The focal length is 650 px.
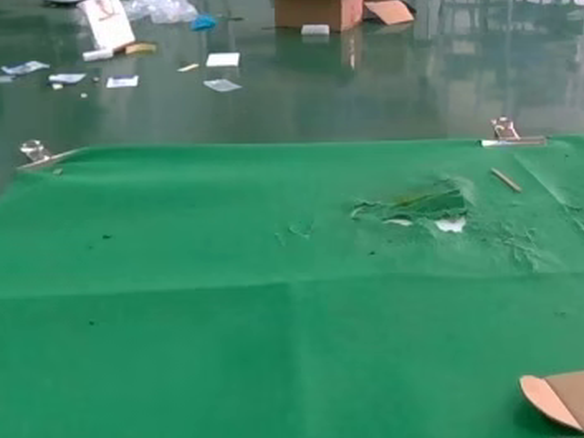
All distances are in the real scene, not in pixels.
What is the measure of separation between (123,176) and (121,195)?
5.0 cm

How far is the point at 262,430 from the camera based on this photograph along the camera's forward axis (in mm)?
371

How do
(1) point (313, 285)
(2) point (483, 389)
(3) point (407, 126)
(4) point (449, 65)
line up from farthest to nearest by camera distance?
1. (4) point (449, 65)
2. (3) point (407, 126)
3. (1) point (313, 285)
4. (2) point (483, 389)

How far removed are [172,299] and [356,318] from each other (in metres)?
0.137

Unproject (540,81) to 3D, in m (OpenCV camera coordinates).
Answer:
(1.283, -0.710, 3.310)

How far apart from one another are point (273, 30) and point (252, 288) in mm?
3901

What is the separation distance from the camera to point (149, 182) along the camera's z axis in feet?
2.226

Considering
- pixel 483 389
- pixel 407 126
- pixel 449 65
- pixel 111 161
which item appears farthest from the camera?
pixel 449 65

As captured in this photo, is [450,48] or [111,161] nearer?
[111,161]

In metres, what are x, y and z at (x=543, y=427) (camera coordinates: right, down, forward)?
(0.141, 0.117, 0.366)

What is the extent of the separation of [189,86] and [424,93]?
119.6 cm

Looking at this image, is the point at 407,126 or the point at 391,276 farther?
the point at 407,126

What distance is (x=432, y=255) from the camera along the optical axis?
53.4 centimetres

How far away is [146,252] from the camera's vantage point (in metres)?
0.550

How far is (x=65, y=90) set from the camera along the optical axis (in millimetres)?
3341

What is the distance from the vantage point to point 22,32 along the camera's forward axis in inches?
169.64

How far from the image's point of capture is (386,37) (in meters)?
4.019

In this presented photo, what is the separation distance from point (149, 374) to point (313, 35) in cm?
387.3

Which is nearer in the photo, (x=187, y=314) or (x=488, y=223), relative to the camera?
(x=187, y=314)

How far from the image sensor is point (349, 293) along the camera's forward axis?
48.9 centimetres

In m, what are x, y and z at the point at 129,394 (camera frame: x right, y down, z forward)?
(-0.099, 0.106, 0.400)

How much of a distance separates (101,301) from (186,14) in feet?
14.028

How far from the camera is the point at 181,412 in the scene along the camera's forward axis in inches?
15.20
